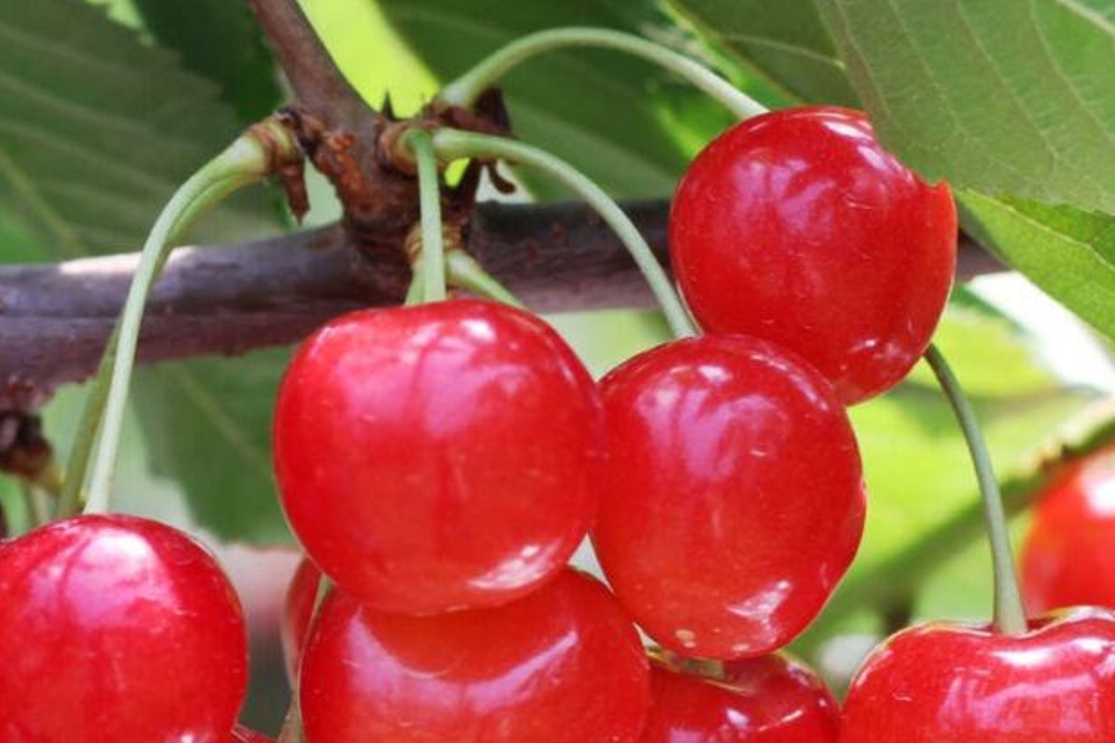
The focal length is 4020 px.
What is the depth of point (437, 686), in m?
0.25
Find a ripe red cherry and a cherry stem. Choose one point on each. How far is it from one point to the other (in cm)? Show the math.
Ripe red cherry: at (475, 711), depth: about 25.3 cm
Cherry stem: at (991, 504), depth: about 27.2 cm
Difference in the image plane: about 3.9 cm
Depth difference = 27.2 - 25.3 = 1.9 cm
Distance = sqrt(difference in the image plane^2 + depth difference^2) = sqrt(3.9^2 + 1.9^2) = 4.3 cm
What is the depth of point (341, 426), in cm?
24.9
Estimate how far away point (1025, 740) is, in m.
0.26
